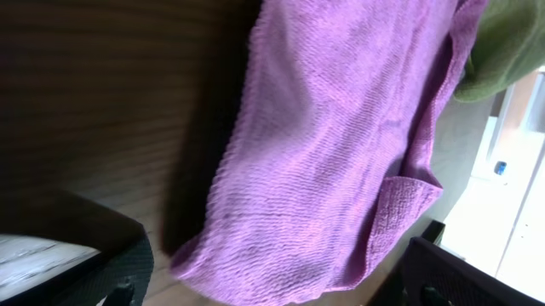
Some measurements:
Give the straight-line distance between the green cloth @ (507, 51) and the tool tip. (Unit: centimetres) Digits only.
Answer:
37.8
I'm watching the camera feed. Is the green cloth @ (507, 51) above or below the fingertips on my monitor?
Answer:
above
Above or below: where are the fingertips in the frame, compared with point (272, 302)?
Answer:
above
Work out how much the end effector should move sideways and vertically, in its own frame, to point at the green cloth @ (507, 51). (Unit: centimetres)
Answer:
right 26.8, then up 3.9
